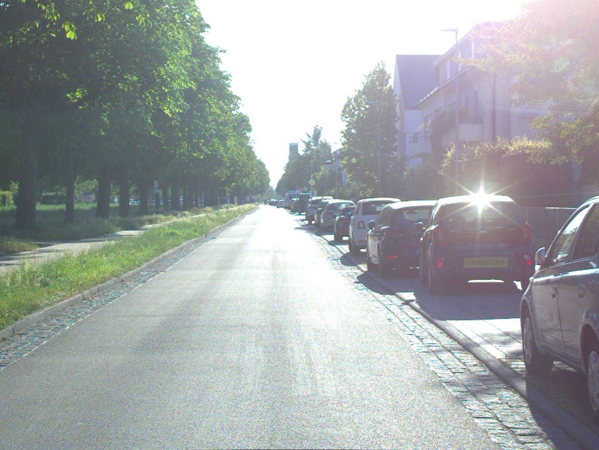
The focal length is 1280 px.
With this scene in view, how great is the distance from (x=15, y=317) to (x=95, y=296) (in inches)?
195

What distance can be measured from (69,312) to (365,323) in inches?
166

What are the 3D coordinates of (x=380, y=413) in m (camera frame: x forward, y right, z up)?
(9.14, 0.57, -1.33)

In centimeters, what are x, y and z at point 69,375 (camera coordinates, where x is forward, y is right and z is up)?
(1064, -191, -124)

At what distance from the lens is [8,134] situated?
54.6 m

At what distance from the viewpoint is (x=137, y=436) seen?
7933mm

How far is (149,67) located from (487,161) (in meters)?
11.6

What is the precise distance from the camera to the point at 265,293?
62.6 feet

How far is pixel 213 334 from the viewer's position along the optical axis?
1368cm

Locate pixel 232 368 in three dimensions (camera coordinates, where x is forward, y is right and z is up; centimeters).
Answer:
(1099, -58, -122)

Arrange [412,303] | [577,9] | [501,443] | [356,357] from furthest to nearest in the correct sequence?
[577,9] → [412,303] → [356,357] → [501,443]

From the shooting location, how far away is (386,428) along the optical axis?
27.7 feet

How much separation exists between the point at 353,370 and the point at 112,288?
10884 mm

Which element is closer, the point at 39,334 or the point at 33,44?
the point at 39,334

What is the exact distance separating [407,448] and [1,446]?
2.46 meters

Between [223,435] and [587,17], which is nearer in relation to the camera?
[223,435]

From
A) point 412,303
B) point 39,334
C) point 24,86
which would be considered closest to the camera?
point 39,334

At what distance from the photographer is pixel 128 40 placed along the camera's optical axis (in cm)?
4423

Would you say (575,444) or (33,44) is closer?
(575,444)

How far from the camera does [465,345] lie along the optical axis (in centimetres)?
1299

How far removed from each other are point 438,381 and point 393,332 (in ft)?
11.4

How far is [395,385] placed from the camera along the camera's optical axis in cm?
1027

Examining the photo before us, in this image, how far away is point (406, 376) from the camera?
10.8 m
